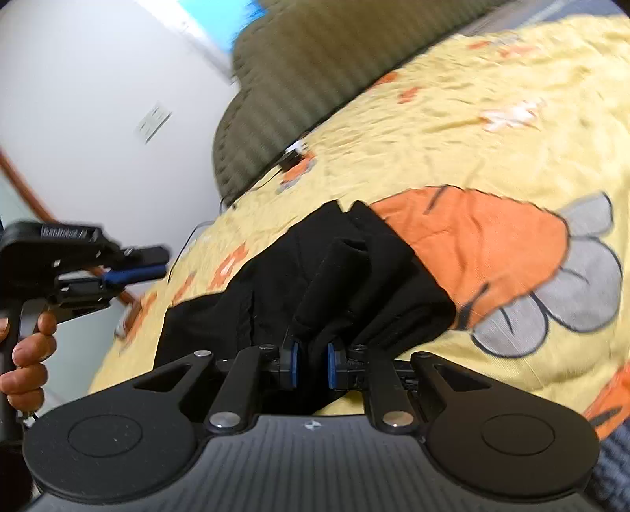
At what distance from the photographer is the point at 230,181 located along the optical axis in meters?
1.257

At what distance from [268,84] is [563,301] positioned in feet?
4.261

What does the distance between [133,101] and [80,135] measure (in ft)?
1.172

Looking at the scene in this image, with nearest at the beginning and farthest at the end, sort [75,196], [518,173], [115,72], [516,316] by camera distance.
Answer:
[516,316]
[518,173]
[115,72]
[75,196]

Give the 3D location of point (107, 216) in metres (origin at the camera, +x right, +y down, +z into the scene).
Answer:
(-1.084, -0.260, 1.250)

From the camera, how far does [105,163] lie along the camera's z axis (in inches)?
44.43

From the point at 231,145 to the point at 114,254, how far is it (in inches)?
44.11

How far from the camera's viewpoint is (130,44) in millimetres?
886

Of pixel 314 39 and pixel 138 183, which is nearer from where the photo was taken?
pixel 314 39

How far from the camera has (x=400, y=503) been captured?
0.112 feet

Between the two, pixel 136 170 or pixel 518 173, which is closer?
pixel 518 173

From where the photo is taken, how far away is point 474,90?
308 millimetres

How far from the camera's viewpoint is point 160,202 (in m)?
1.279

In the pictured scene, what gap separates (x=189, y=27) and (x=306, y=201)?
1245 mm

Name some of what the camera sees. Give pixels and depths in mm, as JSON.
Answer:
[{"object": "yellow flowered bedspread", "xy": [472, 138], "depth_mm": 245}]

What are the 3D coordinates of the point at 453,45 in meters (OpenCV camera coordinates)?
(0.390, -0.617, 0.583)

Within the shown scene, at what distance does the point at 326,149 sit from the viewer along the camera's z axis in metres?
0.599

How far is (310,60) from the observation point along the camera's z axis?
1052 millimetres
